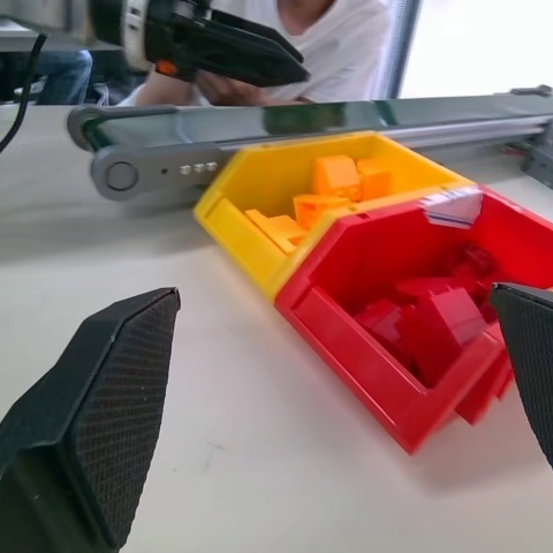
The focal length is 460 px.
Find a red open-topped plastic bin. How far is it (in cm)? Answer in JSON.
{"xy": [419, 398], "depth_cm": 20.9}
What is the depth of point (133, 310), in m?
0.081
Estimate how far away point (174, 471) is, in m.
0.204
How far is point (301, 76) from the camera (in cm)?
35.5
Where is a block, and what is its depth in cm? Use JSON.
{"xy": [335, 172], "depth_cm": 37.3}
